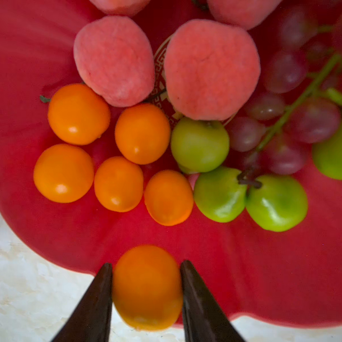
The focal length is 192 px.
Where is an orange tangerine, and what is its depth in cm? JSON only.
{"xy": [147, 290], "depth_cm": 7.6}
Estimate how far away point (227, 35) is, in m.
0.076
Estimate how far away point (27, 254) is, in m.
0.198
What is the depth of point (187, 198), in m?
0.114
